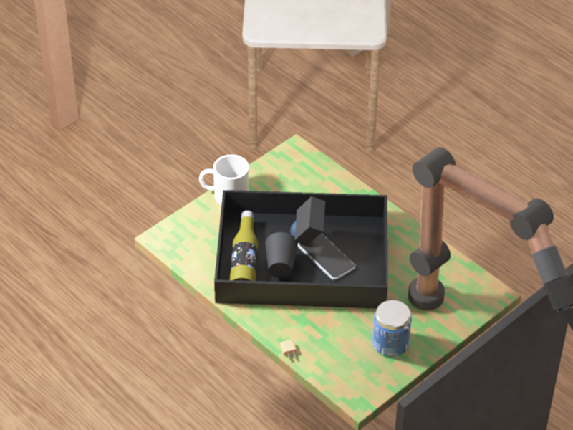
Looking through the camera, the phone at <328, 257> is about 3.8 meters away.
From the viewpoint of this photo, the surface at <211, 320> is 4.7 meters away.
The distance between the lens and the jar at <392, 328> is 3.5 meters.
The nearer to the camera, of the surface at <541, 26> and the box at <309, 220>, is the box at <309, 220>.
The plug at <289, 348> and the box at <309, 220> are 0.3 meters apart.
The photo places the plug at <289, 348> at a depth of 3.6 meters.
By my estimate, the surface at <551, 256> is 3.4 meters from the camera.
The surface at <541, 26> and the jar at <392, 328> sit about 2.4 meters from each other.
